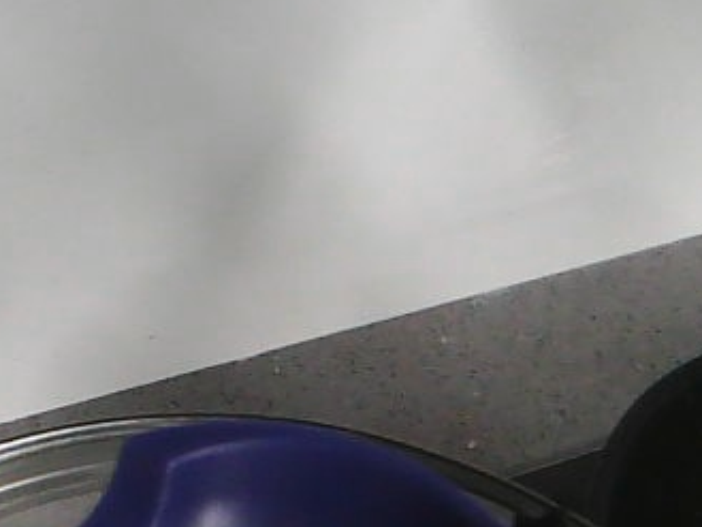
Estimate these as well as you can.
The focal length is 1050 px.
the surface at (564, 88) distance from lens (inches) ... 17.9
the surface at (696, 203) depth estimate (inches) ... 21.7
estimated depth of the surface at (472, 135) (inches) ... 17.6
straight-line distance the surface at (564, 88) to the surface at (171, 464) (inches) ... 14.3
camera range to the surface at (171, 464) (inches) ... 4.8
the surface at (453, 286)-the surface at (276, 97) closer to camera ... surface at (276, 97)
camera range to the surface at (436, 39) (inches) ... 15.9
